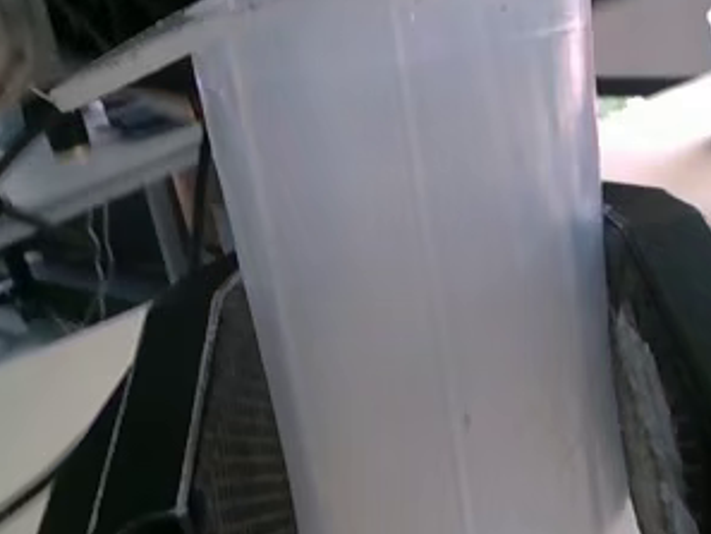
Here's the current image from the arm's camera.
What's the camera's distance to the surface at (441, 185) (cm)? 7.6cm
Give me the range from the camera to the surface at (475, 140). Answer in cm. 7.5cm
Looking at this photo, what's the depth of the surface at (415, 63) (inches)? 2.8in
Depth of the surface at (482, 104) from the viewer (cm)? 7.4cm
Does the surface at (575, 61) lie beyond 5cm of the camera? yes
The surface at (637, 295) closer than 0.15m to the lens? yes
